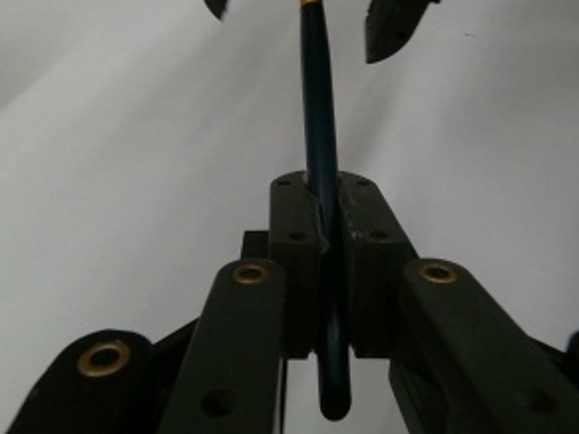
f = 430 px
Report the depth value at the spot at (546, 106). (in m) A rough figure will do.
About 0.18 metres.
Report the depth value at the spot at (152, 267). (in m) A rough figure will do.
About 0.15 metres.
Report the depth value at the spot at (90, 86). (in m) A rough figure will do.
About 0.20 metres.
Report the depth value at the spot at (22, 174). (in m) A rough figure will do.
About 0.18 metres.
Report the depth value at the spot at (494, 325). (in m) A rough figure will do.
About 0.06 metres.
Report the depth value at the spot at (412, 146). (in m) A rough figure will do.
About 0.17 metres.
